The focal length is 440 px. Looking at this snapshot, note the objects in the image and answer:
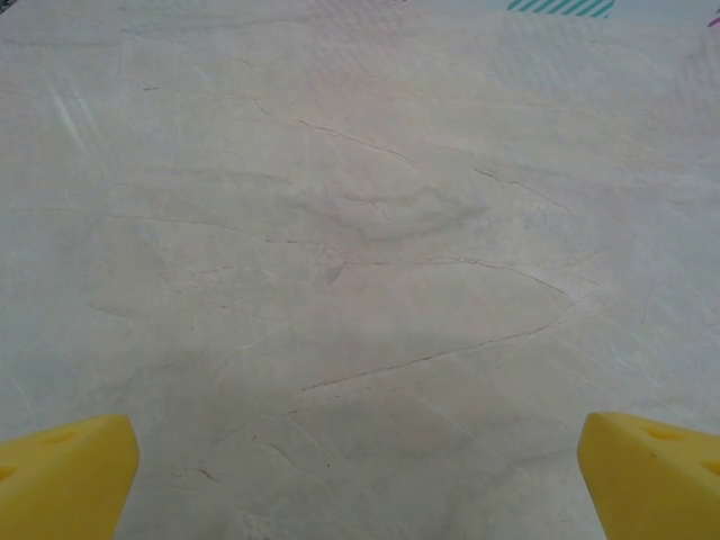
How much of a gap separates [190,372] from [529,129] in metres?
0.23

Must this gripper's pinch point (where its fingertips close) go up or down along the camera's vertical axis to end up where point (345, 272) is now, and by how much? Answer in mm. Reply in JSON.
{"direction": "up", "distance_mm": 35}

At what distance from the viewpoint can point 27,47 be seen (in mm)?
287

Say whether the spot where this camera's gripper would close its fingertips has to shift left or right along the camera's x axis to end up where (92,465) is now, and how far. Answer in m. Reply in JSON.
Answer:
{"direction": "left", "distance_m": 0.049}

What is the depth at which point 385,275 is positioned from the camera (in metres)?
0.19

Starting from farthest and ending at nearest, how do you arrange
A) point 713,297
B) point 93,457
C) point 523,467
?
point 713,297
point 523,467
point 93,457

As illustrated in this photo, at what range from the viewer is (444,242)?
0.663 ft

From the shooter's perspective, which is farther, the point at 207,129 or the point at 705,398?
the point at 207,129

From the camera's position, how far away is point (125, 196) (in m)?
0.21

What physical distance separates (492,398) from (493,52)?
10.45 inches

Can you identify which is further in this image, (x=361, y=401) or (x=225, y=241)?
(x=225, y=241)

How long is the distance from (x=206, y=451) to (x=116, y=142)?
175 millimetres

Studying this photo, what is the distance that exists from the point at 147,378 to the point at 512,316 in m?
0.14

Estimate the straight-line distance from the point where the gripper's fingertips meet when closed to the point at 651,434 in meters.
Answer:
0.06

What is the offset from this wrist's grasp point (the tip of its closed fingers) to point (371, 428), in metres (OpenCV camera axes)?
(0.005, 0.018, 0.057)

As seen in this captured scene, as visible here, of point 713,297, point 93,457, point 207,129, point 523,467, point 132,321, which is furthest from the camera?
point 207,129

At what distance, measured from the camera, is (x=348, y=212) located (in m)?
0.21

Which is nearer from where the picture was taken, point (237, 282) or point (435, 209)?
point (237, 282)

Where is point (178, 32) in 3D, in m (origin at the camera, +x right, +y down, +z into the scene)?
(-0.125, -0.170, 0.311)

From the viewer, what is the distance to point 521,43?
330 millimetres

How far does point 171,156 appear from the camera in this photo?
0.23 meters

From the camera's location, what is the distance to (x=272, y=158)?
0.760 ft

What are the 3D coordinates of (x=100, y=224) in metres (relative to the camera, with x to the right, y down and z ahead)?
(-0.114, -0.021, 0.198)

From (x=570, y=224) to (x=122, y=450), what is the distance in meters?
0.21

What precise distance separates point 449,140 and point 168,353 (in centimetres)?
18.4

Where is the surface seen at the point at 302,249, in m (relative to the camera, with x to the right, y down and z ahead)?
(-0.023, -0.010, 0.195)

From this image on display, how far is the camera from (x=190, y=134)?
0.790 ft
